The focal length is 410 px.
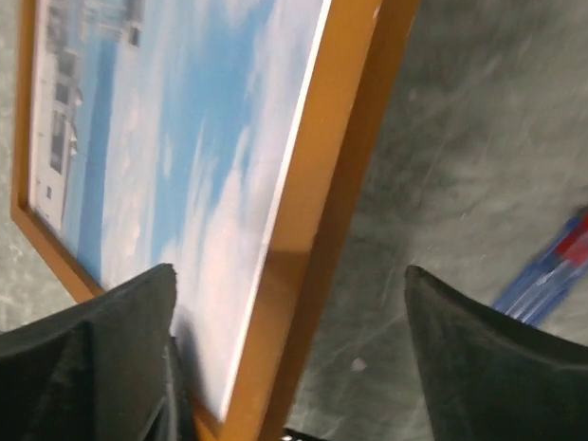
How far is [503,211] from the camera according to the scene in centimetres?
21.7

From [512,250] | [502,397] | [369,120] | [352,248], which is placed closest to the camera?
[502,397]

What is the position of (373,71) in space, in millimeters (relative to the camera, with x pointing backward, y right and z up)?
(-131, 25, 48)

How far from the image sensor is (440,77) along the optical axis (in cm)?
21.8

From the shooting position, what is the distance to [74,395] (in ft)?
0.276

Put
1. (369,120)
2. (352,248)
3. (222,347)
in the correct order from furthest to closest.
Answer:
(352,248) > (222,347) > (369,120)

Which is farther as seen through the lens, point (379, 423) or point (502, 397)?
point (379, 423)

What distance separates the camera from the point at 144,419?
0.119 meters

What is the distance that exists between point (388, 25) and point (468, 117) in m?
0.108

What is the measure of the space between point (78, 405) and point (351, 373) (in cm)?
23.2

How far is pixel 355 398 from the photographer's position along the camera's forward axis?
293 millimetres

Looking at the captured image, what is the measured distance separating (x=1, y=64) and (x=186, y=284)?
0.360 metres

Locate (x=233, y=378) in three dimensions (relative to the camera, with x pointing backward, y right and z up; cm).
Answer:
(-17.8, -2.6, -6.9)

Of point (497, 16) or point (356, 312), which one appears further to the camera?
point (356, 312)

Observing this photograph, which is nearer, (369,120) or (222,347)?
(369,120)

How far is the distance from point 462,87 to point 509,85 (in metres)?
0.023

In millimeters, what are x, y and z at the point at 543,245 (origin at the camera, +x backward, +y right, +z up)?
(-211, 131, -13)

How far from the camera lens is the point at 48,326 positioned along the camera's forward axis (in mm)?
89

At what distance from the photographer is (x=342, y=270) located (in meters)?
0.274

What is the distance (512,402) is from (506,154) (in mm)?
172

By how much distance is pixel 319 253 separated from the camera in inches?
5.81

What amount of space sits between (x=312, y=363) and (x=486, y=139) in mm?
196

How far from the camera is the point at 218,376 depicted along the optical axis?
0.193 meters
